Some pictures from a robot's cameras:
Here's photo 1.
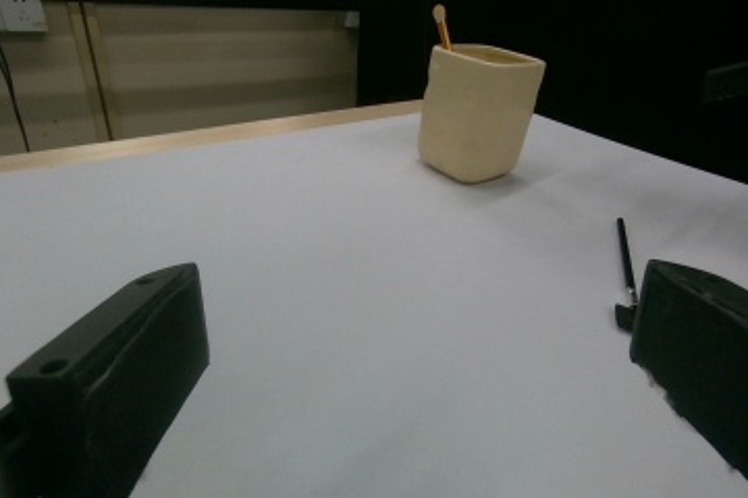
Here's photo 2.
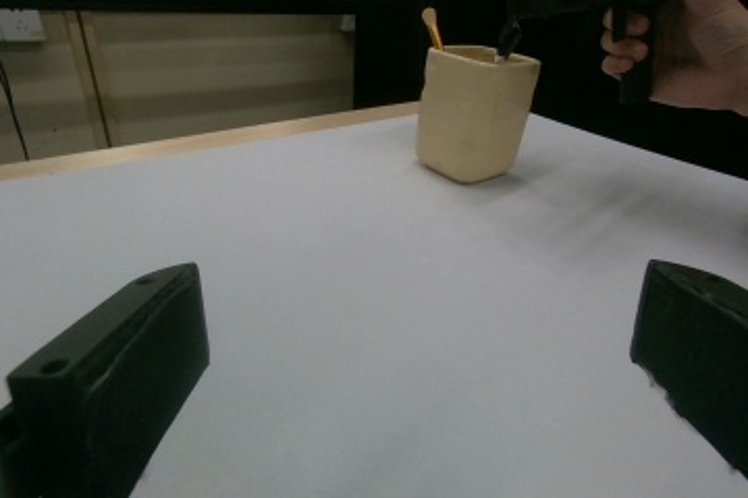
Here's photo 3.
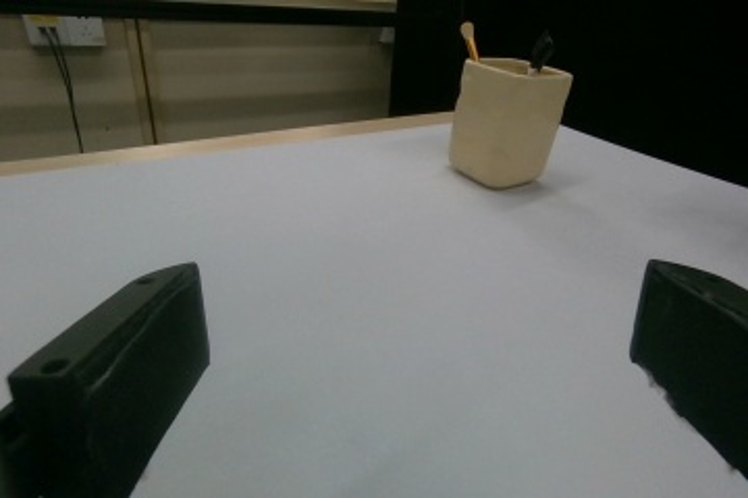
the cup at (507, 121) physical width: 10.1 centimeters
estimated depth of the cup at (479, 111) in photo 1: 38.2 centimeters
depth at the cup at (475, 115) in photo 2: 38.5 centimeters
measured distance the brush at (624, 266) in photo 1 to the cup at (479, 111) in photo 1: 17.0 centimeters
